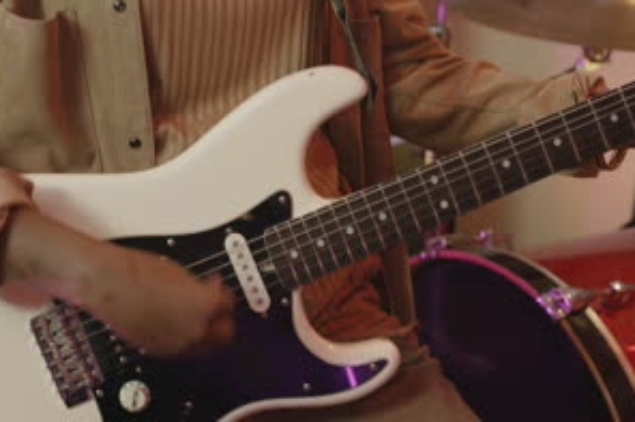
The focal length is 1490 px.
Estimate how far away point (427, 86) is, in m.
1.39
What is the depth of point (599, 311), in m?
1.47
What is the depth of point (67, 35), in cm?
124.0
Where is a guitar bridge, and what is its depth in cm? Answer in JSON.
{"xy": [67, 352], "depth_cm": 119.7}
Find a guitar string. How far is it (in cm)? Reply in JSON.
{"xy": [565, 127], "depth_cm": 122.1}
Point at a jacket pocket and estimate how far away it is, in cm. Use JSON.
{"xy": [37, 93], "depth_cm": 122.0}
